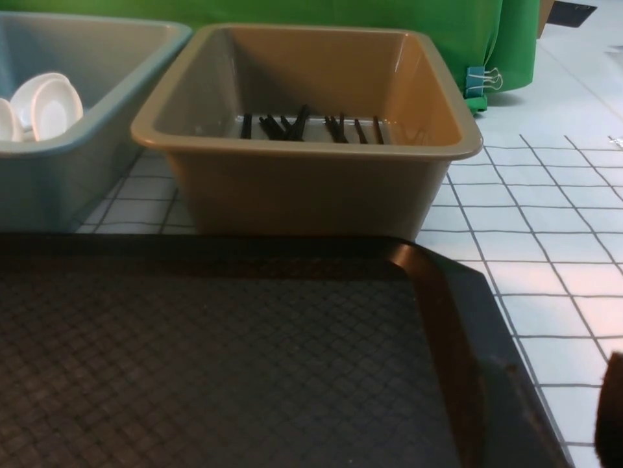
[request] Would you say the spot at (209, 357) or the spot at (553, 49) is farther from the camera?
[reply] The spot at (553, 49) is farther.
[request] Between the spot at (41, 51) and the spot at (283, 173), which is at greater depth?
[reply] Looks like the spot at (41, 51).
[request] Need the camera-distance difference: the spot at (346, 34) minus the spot at (128, 327).
[reply] It's 248 mm farther away.
[request] What's the depth to the spot at (620, 230)?
[reply] Its depth is about 463 mm.
[request] Estimate the real-world distance between the spot at (620, 230) and the spot at (41, 51).
[reply] Just about 574 mm.
[request] Estimate how far the spot at (346, 34) lies from the spot at (128, 327) in the physical scene.
[reply] It comes to 384 mm.
[request] Q: distance between the spot at (283, 173) and the spot at (209, 357)?
[reply] It's about 127 mm.
